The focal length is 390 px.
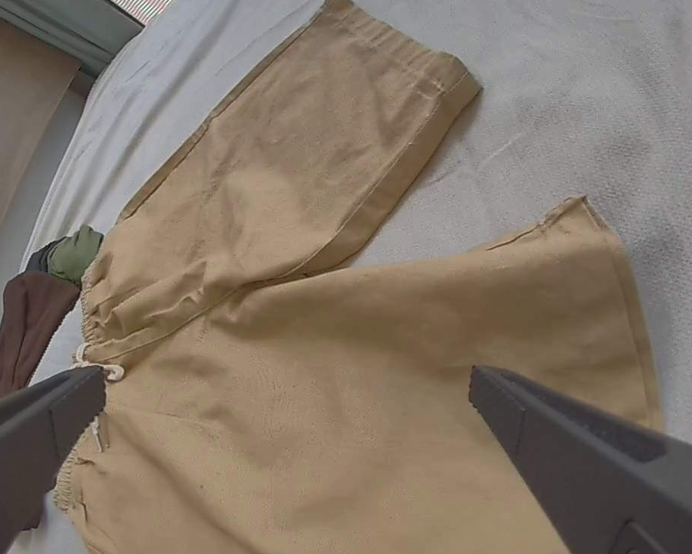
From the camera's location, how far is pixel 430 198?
0.734 ft

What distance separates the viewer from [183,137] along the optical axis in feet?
1.486

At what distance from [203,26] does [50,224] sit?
55.8cm

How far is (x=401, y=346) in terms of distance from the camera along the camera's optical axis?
0.197 m

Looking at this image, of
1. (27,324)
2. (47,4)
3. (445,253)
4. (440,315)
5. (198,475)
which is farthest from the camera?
(47,4)

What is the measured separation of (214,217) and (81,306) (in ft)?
0.793

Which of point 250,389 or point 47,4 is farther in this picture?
point 47,4

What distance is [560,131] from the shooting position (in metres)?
0.183

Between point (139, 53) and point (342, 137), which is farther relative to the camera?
point (139, 53)

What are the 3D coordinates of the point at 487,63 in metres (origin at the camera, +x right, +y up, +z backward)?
(0.095, 0.129, -0.219)

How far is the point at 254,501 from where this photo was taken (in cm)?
22.1

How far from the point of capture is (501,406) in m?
0.092

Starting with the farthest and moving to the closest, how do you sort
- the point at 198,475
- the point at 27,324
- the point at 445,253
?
the point at 27,324
the point at 198,475
the point at 445,253

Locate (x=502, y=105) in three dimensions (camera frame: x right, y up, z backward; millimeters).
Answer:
(94, 94, -207)

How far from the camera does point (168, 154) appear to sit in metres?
0.466

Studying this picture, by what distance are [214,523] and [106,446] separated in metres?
0.163

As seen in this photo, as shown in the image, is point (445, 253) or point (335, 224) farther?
point (335, 224)

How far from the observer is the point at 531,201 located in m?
0.187

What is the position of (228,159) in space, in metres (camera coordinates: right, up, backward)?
(-0.114, 0.113, -0.358)

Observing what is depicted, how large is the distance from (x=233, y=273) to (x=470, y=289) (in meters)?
0.157

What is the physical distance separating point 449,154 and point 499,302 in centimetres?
10.1

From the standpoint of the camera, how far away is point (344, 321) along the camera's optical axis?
0.716ft

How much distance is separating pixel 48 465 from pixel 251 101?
1.214 feet
